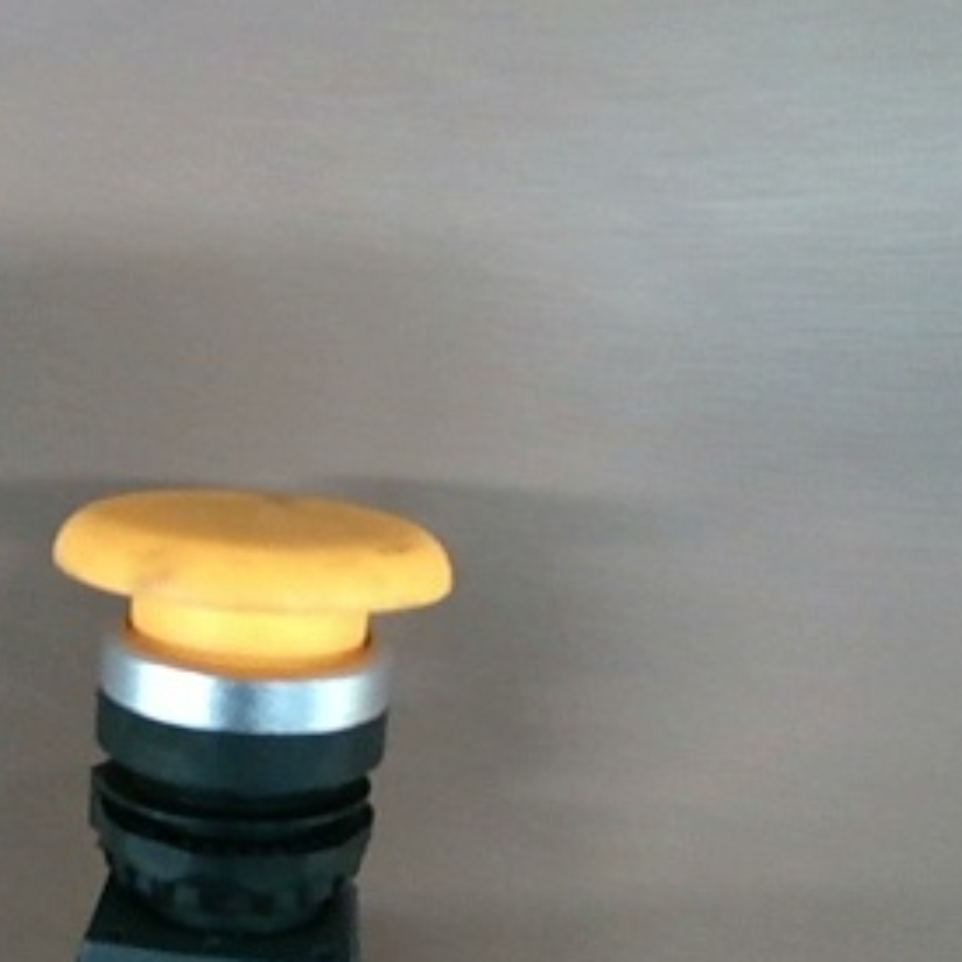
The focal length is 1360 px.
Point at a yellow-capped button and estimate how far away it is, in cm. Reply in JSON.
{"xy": [243, 582], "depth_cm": 12.8}
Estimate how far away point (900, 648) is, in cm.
17.8
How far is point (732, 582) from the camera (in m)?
0.176
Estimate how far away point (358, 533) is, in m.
0.137
